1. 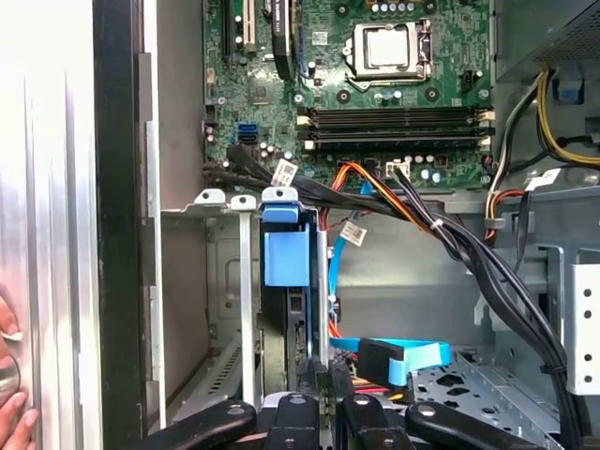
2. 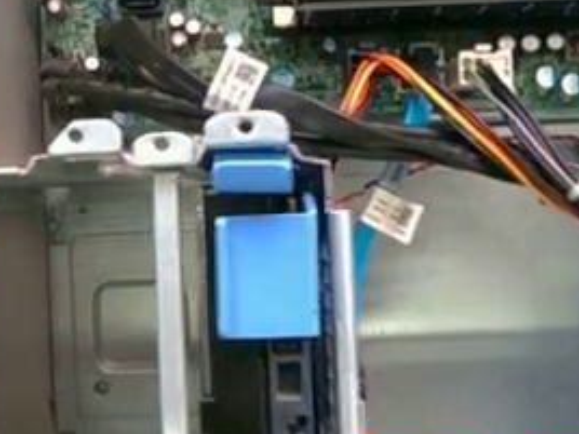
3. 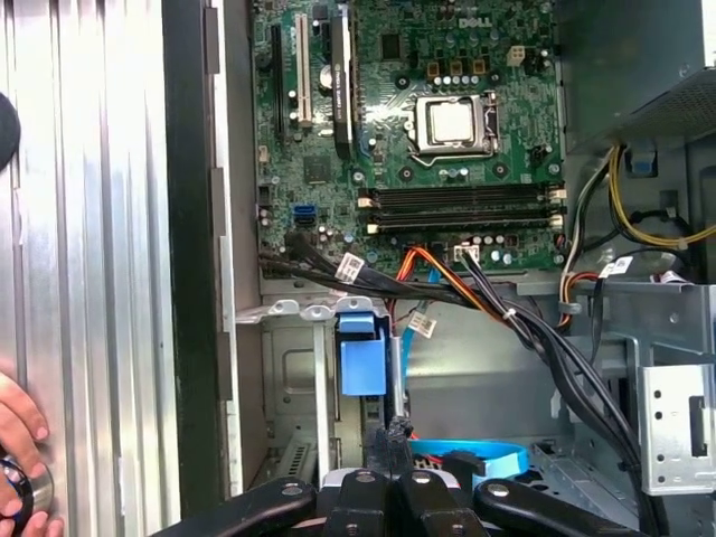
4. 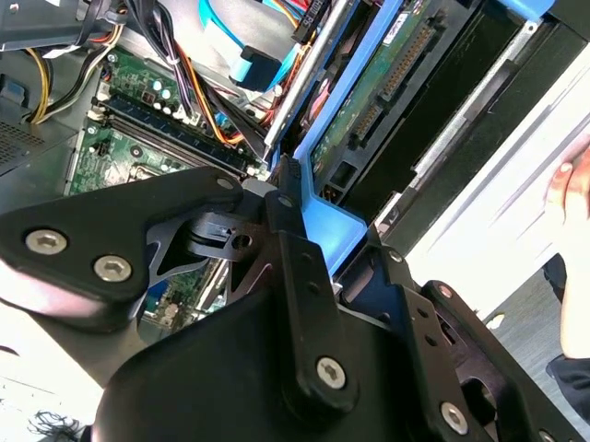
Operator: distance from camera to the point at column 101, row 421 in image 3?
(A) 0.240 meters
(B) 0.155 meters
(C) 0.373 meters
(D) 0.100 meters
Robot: (C)
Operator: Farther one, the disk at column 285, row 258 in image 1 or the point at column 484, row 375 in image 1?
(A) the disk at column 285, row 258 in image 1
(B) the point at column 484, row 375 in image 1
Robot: (B)
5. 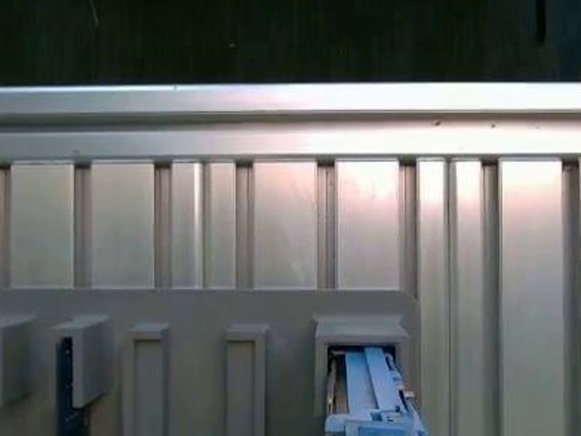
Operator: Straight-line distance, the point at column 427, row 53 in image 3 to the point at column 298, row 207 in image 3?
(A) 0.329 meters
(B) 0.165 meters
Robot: (B)
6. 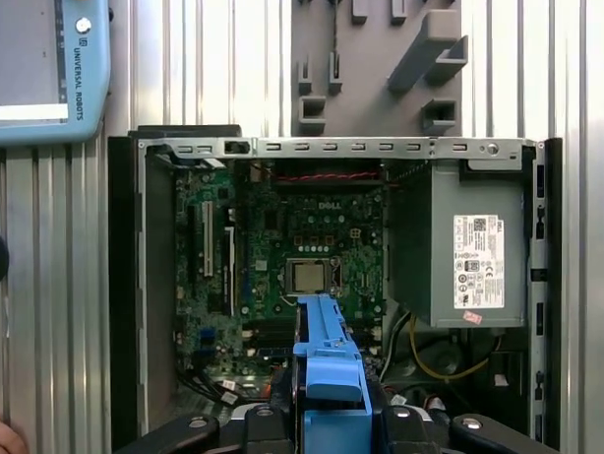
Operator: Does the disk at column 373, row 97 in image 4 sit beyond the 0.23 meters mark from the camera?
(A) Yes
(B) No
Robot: (B)
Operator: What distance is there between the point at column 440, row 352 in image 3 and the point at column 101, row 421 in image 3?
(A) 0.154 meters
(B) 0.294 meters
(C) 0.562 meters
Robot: (B)
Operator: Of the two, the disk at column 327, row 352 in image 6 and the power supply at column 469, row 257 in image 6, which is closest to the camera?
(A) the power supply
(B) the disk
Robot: (B)
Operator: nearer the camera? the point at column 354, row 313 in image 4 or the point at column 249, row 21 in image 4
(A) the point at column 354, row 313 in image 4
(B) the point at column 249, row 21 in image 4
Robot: (A)
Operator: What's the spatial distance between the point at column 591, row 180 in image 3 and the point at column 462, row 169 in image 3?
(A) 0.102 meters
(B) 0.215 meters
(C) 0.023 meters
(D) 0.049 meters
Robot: (A)
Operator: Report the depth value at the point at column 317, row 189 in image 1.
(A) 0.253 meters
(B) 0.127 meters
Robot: (A)
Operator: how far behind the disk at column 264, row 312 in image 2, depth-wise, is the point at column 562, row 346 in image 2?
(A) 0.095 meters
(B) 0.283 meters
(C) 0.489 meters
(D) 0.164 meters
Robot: (D)
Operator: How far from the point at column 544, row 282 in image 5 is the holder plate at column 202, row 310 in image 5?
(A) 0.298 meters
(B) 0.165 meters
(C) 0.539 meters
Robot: (B)
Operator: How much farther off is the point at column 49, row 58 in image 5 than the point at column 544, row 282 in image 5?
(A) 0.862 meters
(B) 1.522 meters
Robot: (A)
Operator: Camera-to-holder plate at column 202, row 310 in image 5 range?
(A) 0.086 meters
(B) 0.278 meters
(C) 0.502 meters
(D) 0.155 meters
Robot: (B)
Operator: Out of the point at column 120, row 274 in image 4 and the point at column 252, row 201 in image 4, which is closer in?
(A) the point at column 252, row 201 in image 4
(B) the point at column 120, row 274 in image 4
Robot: (B)
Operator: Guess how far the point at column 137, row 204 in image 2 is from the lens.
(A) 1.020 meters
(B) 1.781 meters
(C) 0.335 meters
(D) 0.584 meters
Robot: (C)
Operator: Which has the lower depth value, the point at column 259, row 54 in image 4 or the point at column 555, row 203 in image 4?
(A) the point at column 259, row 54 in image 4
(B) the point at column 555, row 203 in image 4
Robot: (A)
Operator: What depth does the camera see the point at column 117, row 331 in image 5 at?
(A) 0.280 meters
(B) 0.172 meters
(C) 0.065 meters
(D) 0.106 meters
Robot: (A)
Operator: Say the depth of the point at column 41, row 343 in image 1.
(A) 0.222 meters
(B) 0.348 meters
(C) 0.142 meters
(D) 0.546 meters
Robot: (B)
